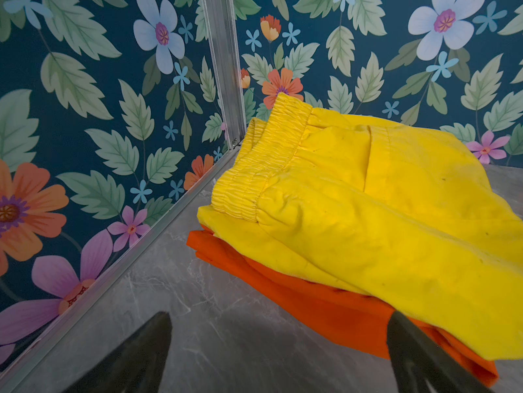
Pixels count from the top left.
Depth aside, aligning with the yellow fabric seen at 361,202 needs a move of 70 mm to the right and 3 mm up.
The picture puts the yellow fabric seen at 361,202 at a depth of 183 mm.
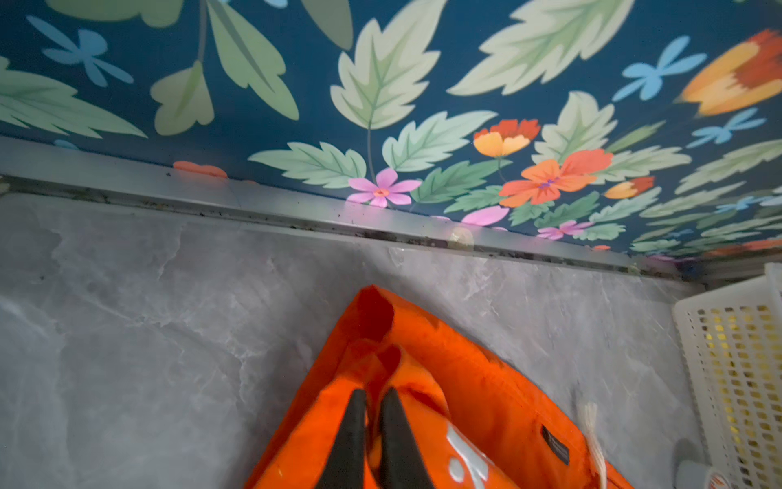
Depth aside, aligning with the black label seen at 558,447 needs a move of 167 mm to the right and 172 mm down.
The picture puts the fabric seen at 465,398 at a depth of 218 mm.
